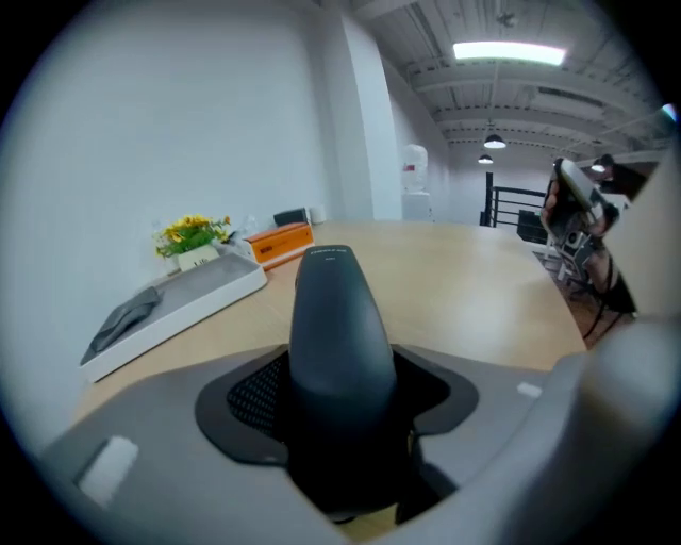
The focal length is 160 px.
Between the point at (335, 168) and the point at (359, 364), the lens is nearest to the point at (359, 364).
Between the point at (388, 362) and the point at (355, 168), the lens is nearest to the point at (388, 362).
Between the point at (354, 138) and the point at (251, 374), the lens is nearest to the point at (251, 374).
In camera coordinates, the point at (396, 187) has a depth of 43.1 in.
